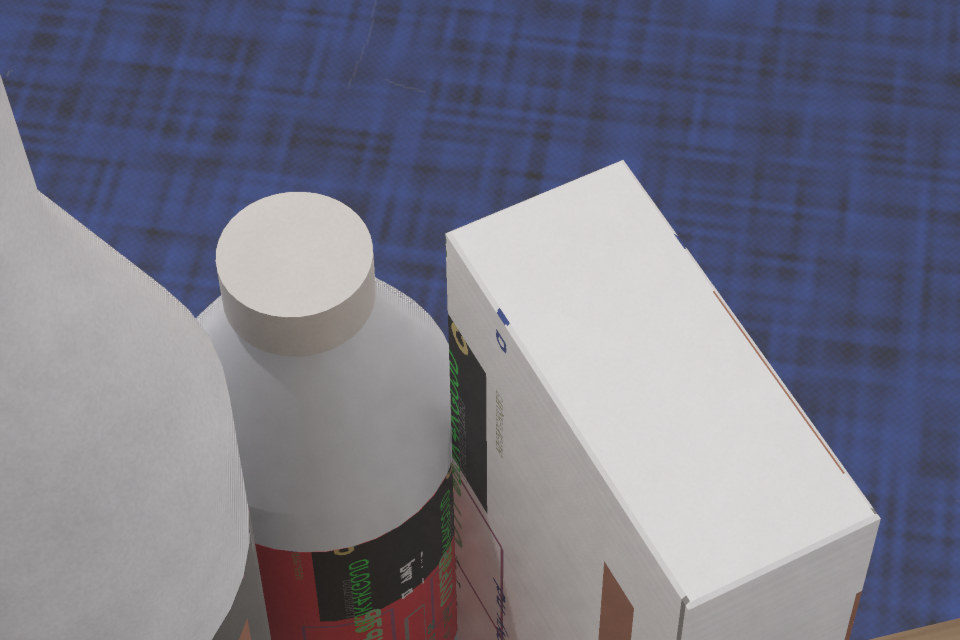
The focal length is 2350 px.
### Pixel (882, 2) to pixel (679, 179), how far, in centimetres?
9

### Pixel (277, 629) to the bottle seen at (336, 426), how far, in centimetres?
7

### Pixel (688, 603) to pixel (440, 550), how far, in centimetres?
13

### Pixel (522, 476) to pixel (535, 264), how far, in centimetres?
5

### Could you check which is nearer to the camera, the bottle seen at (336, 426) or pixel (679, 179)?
bottle seen at (336, 426)

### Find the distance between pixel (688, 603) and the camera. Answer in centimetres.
38

